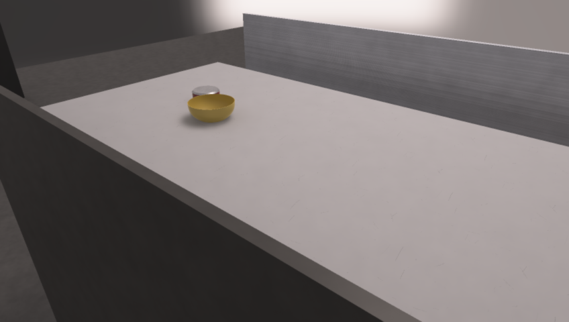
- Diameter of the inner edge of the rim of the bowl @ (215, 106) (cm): 12.8
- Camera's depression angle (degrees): 28
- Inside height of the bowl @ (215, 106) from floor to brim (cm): 4.1
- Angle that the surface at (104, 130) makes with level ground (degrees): 0
